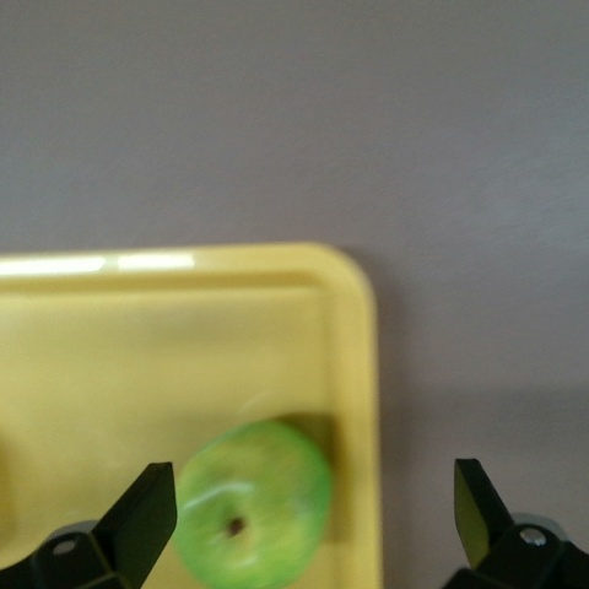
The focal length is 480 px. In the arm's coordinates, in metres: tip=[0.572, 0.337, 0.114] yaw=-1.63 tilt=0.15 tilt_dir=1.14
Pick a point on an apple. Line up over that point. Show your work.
Apple: at (254, 491)
Where the gripper would land: (346, 400)
Offset right in the image ≈ -0.039 m
Offset up in the image ≈ -0.034 m
Image right, in the arm's axes = (cos(yaw), sin(yaw)) = (cos(-1.63), sin(-1.63)) = (-0.059, -0.998)
Image up, in the arm's axes = (-sin(yaw), cos(yaw)) = (0.998, -0.059)
Move = offset right · image right + offset up · image up = -0.039 · (-0.059, -0.998) + (-0.034) · (0.998, -0.059) = (-0.032, 0.041) m
New position = tip + move = (0.572, 0.337) + (-0.032, 0.041) = (0.540, 0.378) m
Length of the move = √((-0.032)² + 0.041²) = 0.052 m
Lined up already (within 0.02 m)? 0.052 ≥ 0.02, so no
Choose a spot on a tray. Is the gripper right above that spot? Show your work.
Tray: at (102, 362)
Where the gripper would land: (346, 400)
Offset right in the image ≈ -0.153 m
Offset up in the image ≈ 0.013 m
Image right, in the arm's axes = (cos(yaw), sin(yaw)) = (cos(-1.63), sin(-1.63)) = (-0.059, -0.998)
Image up, in the arm's axes = (-sin(yaw), cos(yaw)) = (0.998, -0.059)
Move = offset right · image right + offset up · image up = -0.153 · (-0.059, -0.998) + 0.013 · (0.998, -0.059) = (0.022, 0.152) m
New position = tip + move = (0.572, 0.337) + (0.022, 0.152) = (0.594, 0.489) m
Length of the move = √(0.022² + 0.152²) = 0.154 m
Lined up (within 0.02 m)? 0.154 ≥ 0.02, so no
